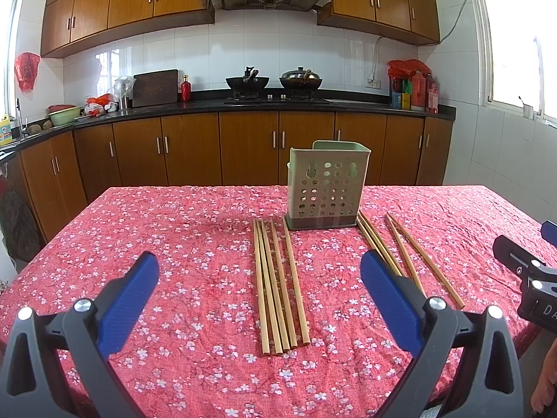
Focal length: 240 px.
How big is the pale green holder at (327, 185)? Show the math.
Real size: about 15.9 cm
Edges: (326, 228), (329, 141)
Size in the image = sqrt((329 - 326)^2 + (228 - 141)^2) = 87 px
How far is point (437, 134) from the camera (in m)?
1.643
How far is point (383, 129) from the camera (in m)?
1.608
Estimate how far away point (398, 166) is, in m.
1.736
